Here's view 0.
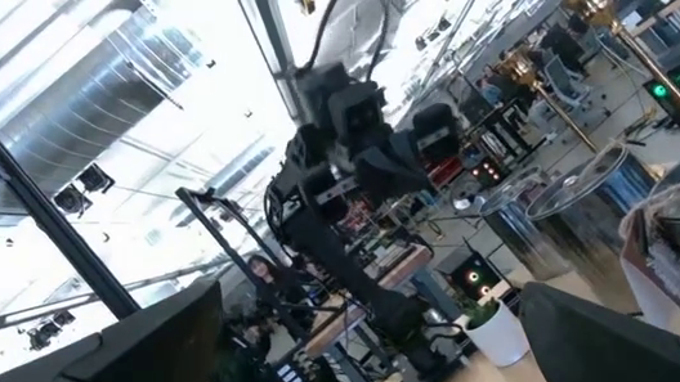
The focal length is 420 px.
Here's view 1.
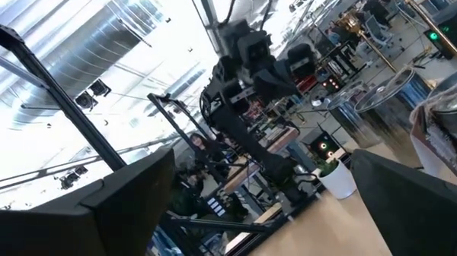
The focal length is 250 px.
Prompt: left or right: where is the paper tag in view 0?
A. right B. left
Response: A.

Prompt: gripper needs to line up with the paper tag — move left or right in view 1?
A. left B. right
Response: B.

